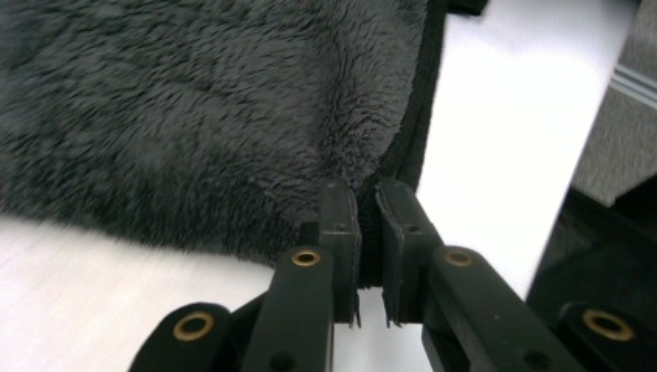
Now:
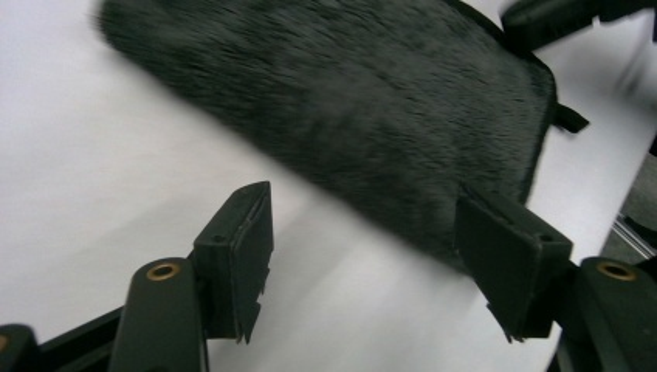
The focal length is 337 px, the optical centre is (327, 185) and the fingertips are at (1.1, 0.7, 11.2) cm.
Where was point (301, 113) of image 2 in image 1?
[118, 187]
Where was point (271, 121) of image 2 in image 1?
[90, 216]
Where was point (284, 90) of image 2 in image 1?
[88, 166]
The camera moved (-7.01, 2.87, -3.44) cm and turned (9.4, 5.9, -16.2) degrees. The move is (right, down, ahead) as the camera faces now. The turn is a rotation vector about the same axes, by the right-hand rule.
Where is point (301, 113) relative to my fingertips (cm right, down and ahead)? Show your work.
Match in image 1: (118, 187)
Lens distortion: small
Corrected for the turn = (118, 187) rotated by (-9.4, -5.9, 16.2) degrees = (67, 176)
Parallax in x = 67 - 301 = -234 px
Pixels from centre = 67 - 327 = -260 px
Depth = (focal length * move right - pixels from centre * move ahead) / parallax = (337 * (-7.01) - (-260) * (-3.44)) / (-234) = (-2362.37 - 894.4) / (-234) = -3256.77 / (-234) = 13.9 cm
Right of the camera = (x - centre x) * depth / focal length = (301 - 327) * 13.9 / 337 = -1.1 cm
Down from the camera = (y - centre y) * depth / focal length = (113 - 185) * 13.9 / 337 = -3.0 cm
From the fingertips = (right, down, depth) - fingertips = (-1.1, -3.0, 13.9) - (1.1, 0.7, 11.2) = (-2.2, -3.7, 2.7) cm
Between the fingers? no
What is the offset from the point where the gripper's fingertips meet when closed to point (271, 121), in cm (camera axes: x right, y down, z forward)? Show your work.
Match in image 1: (90, 216)
Lens distortion: small
Corrected for the turn = (90, 216) rotated by (-9.4, -5.9, 16.2) degrees = (23, 197)
Parallax in x = 23 - 271 = -248 px
Pixels from centre = 23 - 327 = -304 px
Depth = (focal length * move right - pixels from centre * move ahead) / parallax = (337 * (-7.01) - (-304) * (-3.44)) / (-248) = (-2362.37 - 1045.76) / (-248) = -3408.13 / (-248) = 13.7 cm
Right of the camera = (x - centre x) * depth / focal length = (271 - 327) * 13.7 / 337 = -2.3 cm
Down from the camera = (y - centre y) * depth / focal length = (121 - 185) * 13.7 / 337 = -2.6 cm
From the fingertips = (right, down, depth) - fingertips = (-2.3, -2.6, 13.7) - (1.1, 0.7, 11.2) = (-3.4, -3.3, 2.5) cm
Between the fingers? no
